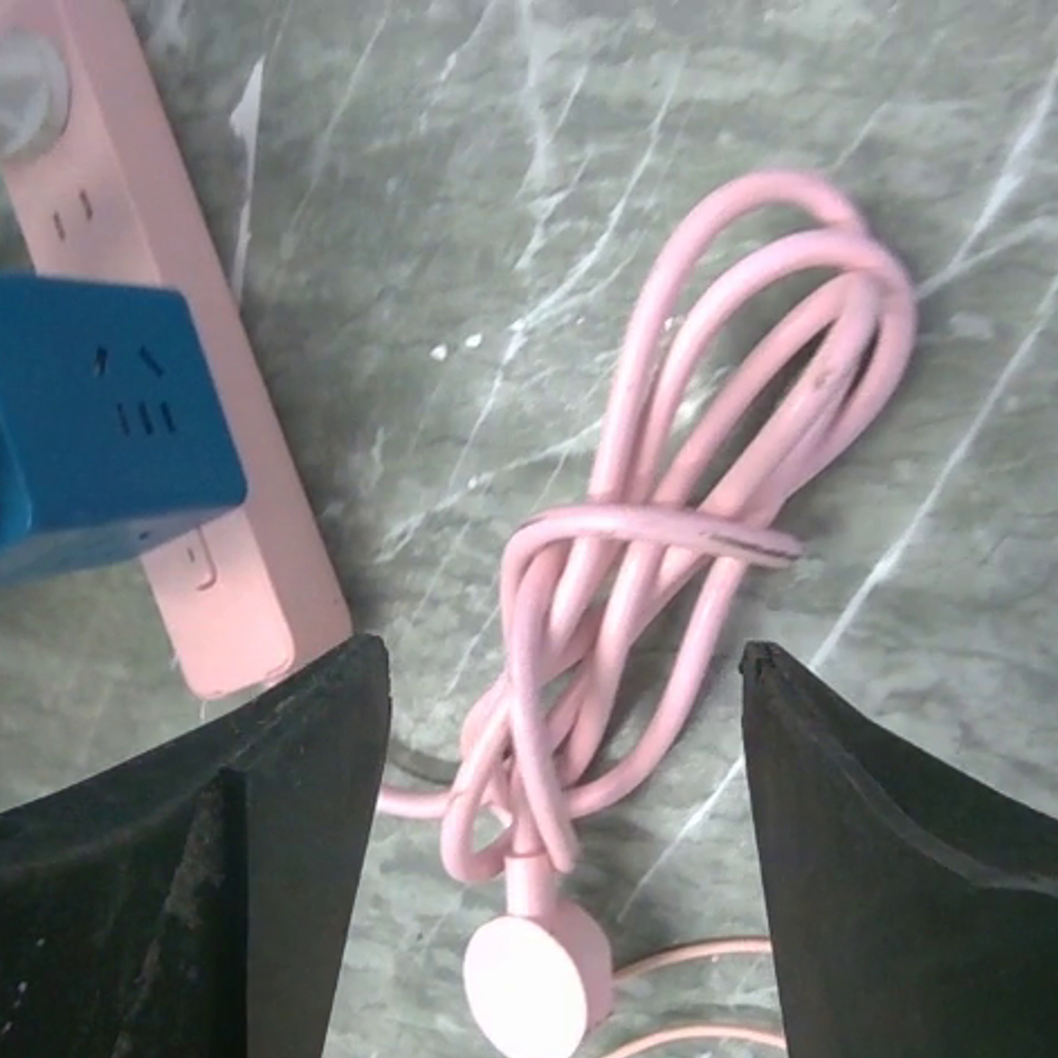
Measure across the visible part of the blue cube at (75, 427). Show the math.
Real size ~ 6.6 cm
Edge pixels: (73, 282), (77, 569)
Size in pixels = sqrt((77 - 73)**2 + (569 - 282)**2) = 287 px
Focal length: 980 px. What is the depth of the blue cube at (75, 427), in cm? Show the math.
Depth = focal length * real size / size in pixels = 980 * 6.6 / 287 = 22.5 cm
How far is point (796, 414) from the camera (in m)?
0.199
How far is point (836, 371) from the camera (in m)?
0.197
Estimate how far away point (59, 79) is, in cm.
25.7
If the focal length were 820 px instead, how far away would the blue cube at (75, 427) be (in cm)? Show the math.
Depth = focal length * real size / size in pixels = 820 * 6.6 / 287 = 18.9 cm
